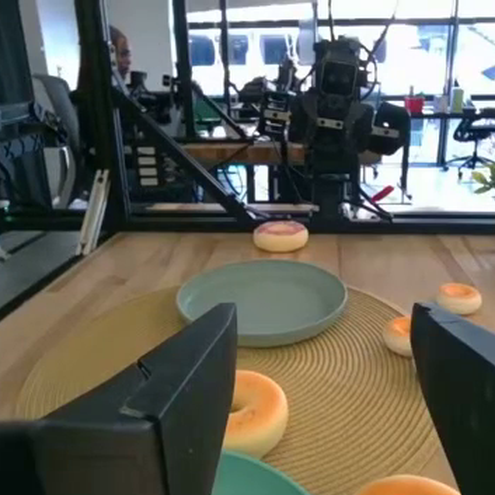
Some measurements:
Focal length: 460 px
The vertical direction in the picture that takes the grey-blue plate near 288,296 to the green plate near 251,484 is down.
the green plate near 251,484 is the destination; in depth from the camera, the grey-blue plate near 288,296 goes closer
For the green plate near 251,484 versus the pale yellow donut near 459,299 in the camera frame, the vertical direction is down.
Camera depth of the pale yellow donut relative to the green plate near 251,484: farther.
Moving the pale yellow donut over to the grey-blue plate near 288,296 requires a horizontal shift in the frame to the left.
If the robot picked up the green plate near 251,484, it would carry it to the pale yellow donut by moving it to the right in the frame.
